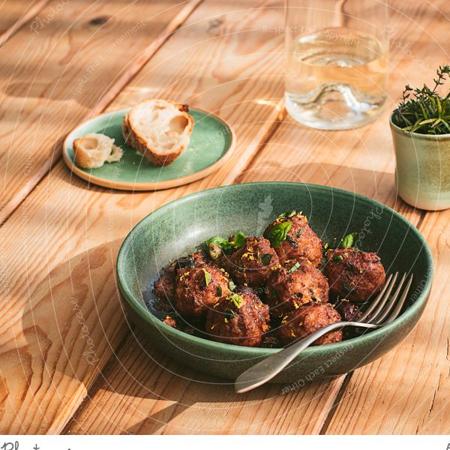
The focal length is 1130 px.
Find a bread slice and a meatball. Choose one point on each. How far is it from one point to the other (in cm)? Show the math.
Bread slice: at (158, 130), depth ≈ 105.2 cm
Meatball: at (310, 324), depth ≈ 77.3 cm
Difference in the image plane ≈ 20.6 cm
Depth difference = 105.2 - 77.3 = 27.9 cm
Total distance = √(difference in the image plane² + depth difference²) = √(20.6² + 27.9²) = 34.7 cm
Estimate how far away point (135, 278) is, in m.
0.845
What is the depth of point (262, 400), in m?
0.789
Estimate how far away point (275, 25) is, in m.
1.281
